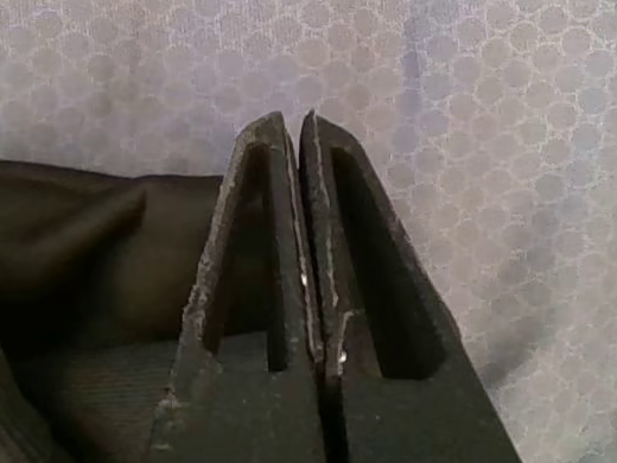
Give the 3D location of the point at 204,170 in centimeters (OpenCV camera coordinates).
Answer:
(-2.6, -1.5, 18.6)

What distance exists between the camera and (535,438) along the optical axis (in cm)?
20.5

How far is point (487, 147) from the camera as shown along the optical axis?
189 millimetres

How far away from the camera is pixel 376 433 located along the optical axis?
0.079 m

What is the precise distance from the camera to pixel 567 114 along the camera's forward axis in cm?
18.9

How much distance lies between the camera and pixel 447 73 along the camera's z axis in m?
0.185

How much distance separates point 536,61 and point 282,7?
0.062m

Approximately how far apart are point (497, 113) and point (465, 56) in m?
0.016

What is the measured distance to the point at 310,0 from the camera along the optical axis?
0.588ft

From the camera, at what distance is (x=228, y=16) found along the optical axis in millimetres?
179

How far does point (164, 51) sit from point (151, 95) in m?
0.011

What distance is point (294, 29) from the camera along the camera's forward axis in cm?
18.0

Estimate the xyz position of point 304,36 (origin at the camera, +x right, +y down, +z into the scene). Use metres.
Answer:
(-0.001, -0.047, 0.181)

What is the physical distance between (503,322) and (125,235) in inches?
3.78

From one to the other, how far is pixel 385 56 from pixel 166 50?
5.2 cm

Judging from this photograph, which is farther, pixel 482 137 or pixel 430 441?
pixel 482 137

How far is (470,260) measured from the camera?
0.195 m

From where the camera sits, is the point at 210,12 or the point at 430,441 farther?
the point at 210,12

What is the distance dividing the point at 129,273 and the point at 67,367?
0.028m

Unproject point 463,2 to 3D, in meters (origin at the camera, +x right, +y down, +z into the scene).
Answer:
(0.036, -0.054, 0.182)
